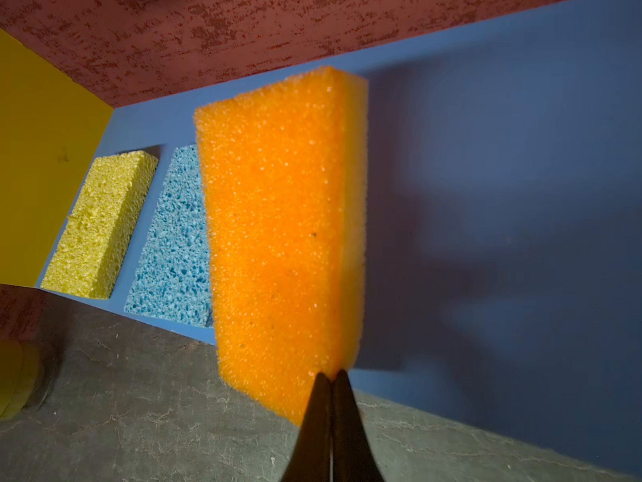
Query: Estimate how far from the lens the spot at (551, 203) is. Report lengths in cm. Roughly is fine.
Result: 12 centimeters
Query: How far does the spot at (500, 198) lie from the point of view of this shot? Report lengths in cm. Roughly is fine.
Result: 12 centimeters
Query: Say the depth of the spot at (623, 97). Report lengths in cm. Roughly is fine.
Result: 12 centimeters
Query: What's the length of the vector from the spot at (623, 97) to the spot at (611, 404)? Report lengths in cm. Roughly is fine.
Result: 12 centimeters
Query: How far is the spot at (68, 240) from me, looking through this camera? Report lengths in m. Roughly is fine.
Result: 0.24 meters
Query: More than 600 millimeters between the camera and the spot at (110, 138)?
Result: nope
